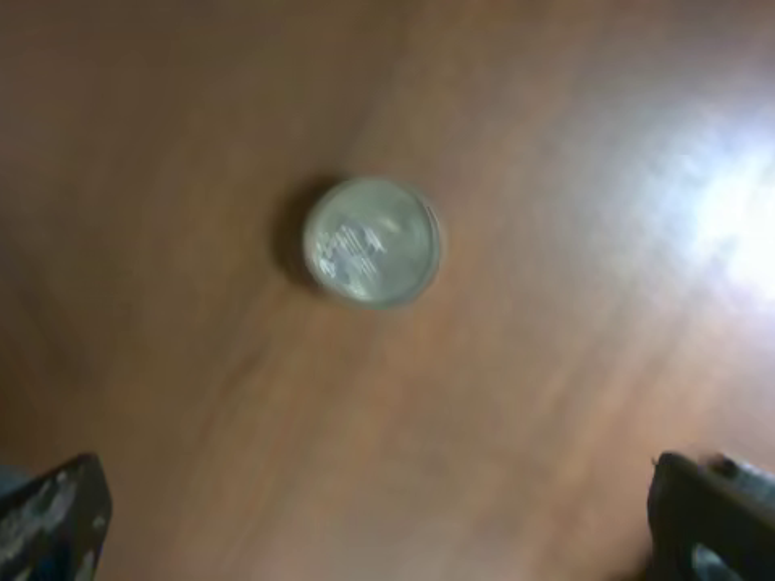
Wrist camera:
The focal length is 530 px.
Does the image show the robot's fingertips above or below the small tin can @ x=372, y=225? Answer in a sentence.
In the image, the robot's fingertips are below the small tin can @ x=372, y=225.
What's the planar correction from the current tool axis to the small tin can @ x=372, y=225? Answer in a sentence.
Go 0.8 centimetres left and 2.0 centimetres down.
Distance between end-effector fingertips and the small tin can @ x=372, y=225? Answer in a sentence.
It's 21.8 centimetres.
